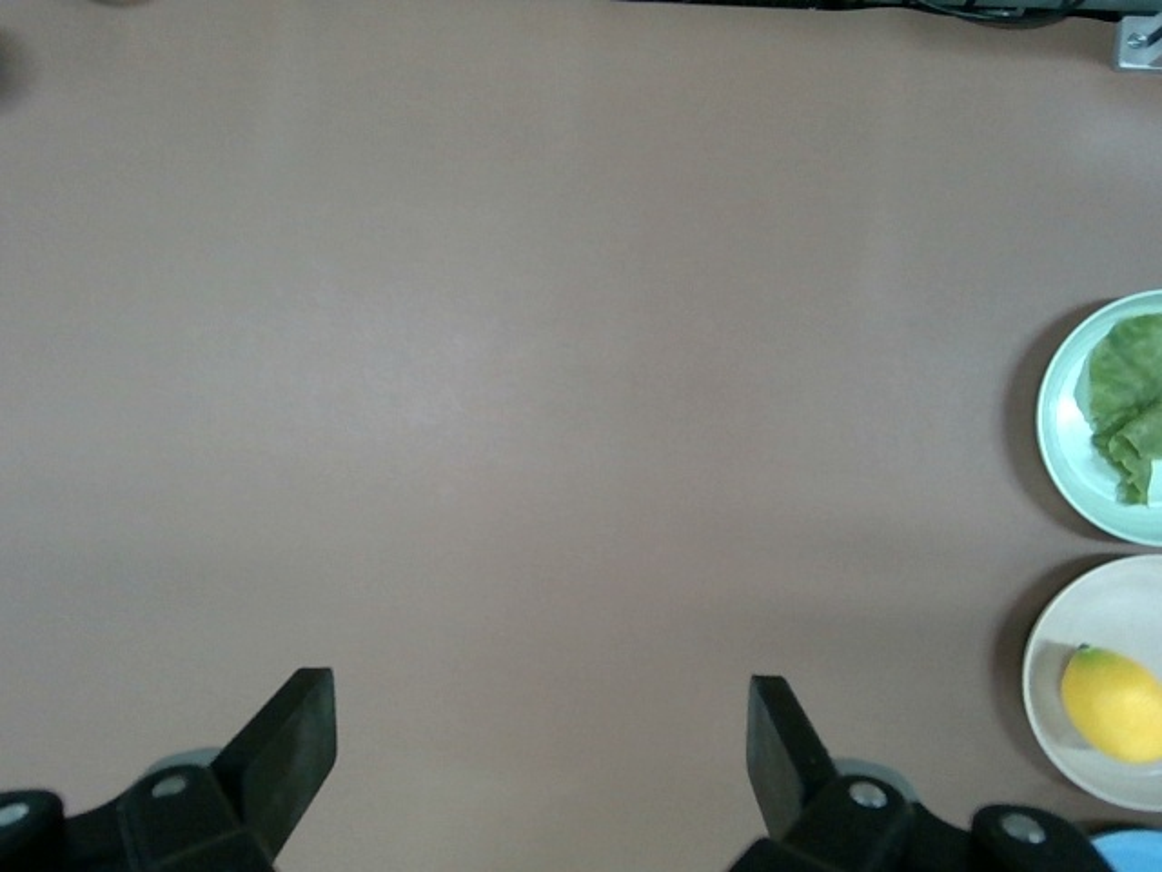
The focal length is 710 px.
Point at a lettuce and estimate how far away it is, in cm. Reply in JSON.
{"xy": [1130, 389], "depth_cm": 54.3}
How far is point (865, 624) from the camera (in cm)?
57.4
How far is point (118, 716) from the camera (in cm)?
60.2
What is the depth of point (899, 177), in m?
0.572
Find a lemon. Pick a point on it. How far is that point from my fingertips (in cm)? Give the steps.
Where the fingertips would meet: at (542, 710), depth ≈ 16.4 cm
Lemon: at (1112, 702), depth ≈ 51.3 cm
Forward = object depth - fingertip depth = 51.3 - 16.4 = 34.9 cm
Right of the fingertips ≈ 39.7 cm
Down from the fingertips ≈ 12.8 cm
Distance = sqrt(forward^2 + right^2 + down^2) = sqrt(34.9^2 + 39.7^2 + 12.8^2) = 54.4 cm
